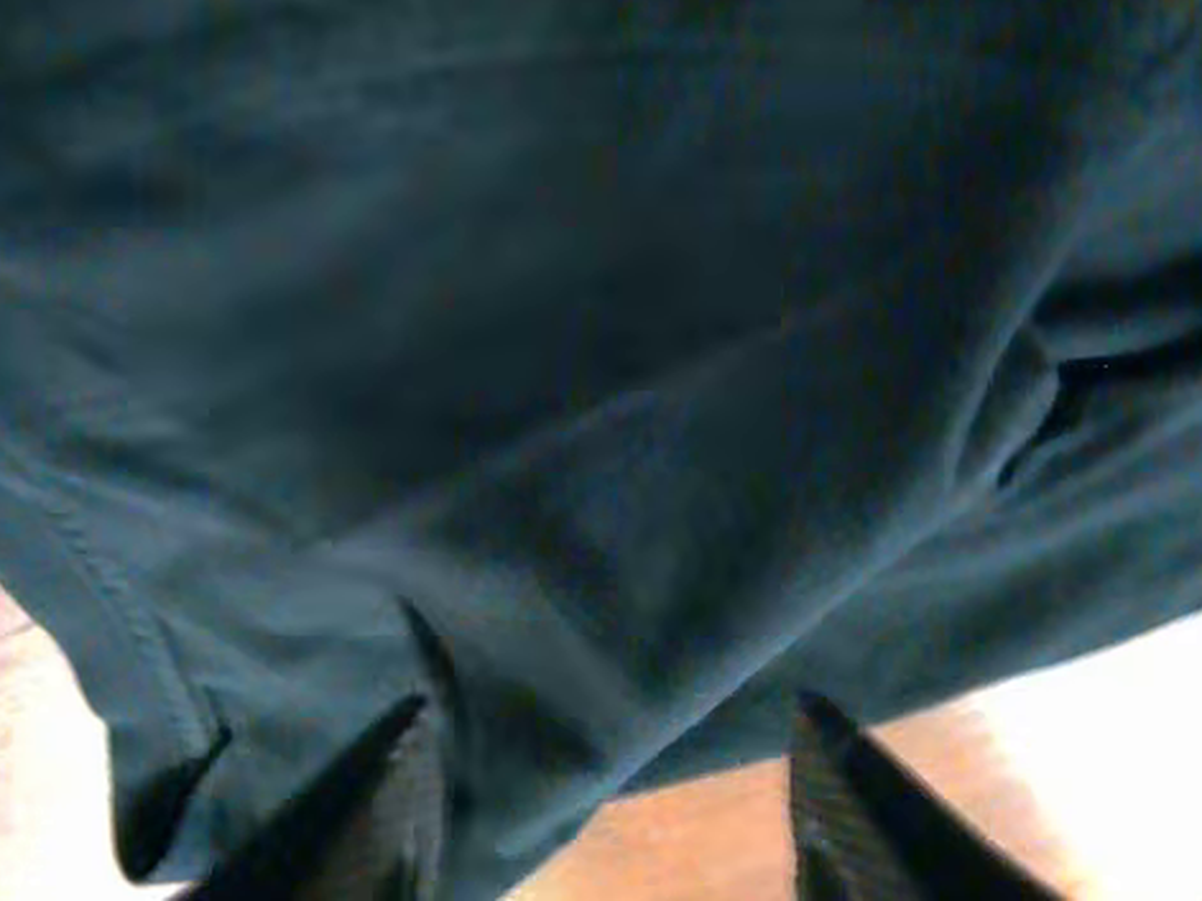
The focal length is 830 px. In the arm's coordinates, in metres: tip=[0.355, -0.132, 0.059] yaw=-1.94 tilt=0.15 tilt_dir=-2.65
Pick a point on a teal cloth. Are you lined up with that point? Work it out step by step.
Teal cloth: pixel (644, 366)
Going straight down, the gripper lands at: (577, 435)
Offset right in the picture ≈ 0.012 m
Offset up in the picture ≈ 0.013 m
Picture right, in the arm's axes = (cos(yaw), sin(yaw)) = (cos(-1.94), sin(-1.94)) = (-0.361, -0.933)
Picture up, in the arm's axes = (-sin(yaw), cos(yaw)) = (0.933, -0.361)
Move = offset right × picture right + offset up × picture up = 0.012 × (-0.361, -0.933) + 0.013 × (0.933, -0.361) = (0.008, -0.016) m
Target = tip + move = (0.355, -0.132) + (0.008, -0.016) = (0.363, -0.148) m
Distance to move = √(0.008² + (-0.016)²) = 0.018 m
Lined up (within 0.02 m)? 0.018 < 0.02, so yes
